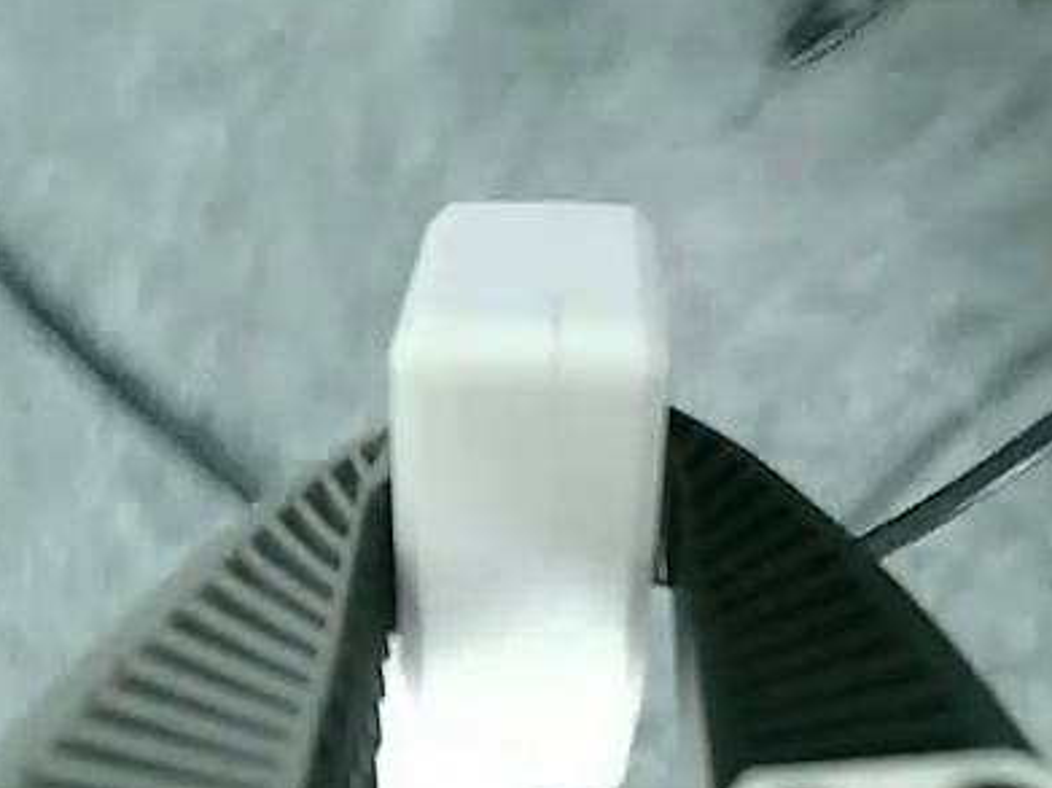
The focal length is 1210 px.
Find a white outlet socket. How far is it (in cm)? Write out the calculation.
Position in the image: (528, 367)
Opposite edges: (394, 502), (657, 502)
Size in pixels = 657 - 394 = 263 px
Physical size ~ 2.3 cm
Distance from the camera = focal length * physical size / size in pixels = 1210 * 2.3 / 263 = 10.6 cm
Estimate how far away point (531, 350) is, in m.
0.10
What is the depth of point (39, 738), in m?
0.08
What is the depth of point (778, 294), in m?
0.21
